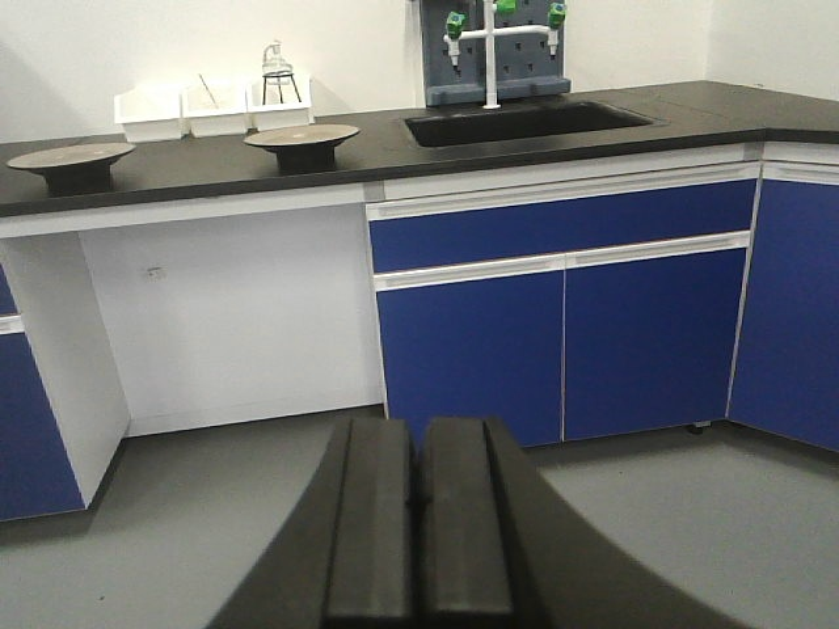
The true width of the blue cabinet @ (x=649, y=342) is 37.4 centimeters.
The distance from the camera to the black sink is 169.9 centimeters.
